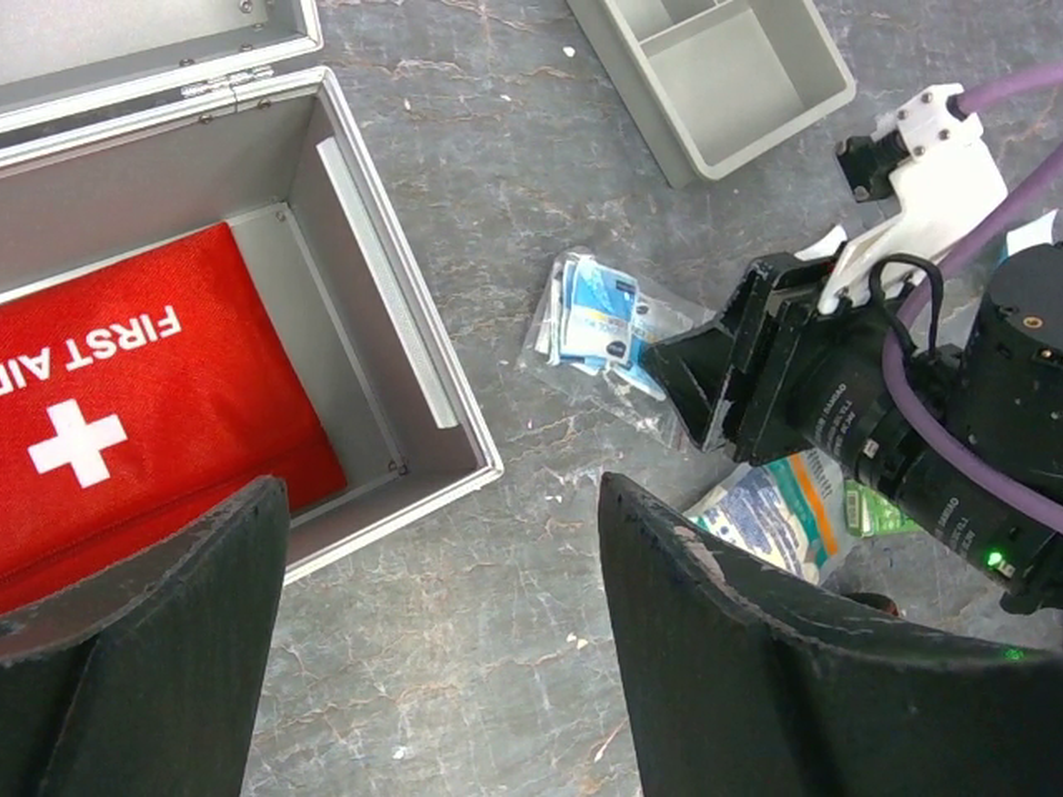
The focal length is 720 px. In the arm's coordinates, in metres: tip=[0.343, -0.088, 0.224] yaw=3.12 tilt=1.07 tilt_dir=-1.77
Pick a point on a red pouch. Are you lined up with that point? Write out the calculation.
Red pouch: at (20, 440)
Where the gripper would land if lowered vertically: (313, 503)
Offset right in the image: about -0.122 m
Offset up in the image: about 0.025 m
Image right, in the arm's axes = (cos(yaw), sin(yaw)) = (cos(3.12), sin(3.12)) = (-1.000, 0.022)
Image up, in the arm's axes = (-sin(yaw), cos(yaw)) = (-0.022, -1.000)
Move = offset right * image right + offset up * image up = -0.122 * (-1.000, 0.022) + 0.025 * (-0.022, -1.000) = (0.121, -0.028) m
New position = tip + move = (0.343, -0.088) + (0.121, -0.028) = (0.464, -0.116) m
Length of the move = sqrt(0.121^2 + (-0.028)^2) = 0.124 m
Lined up (within 0.02 m)? 0.124 >= 0.02, so no
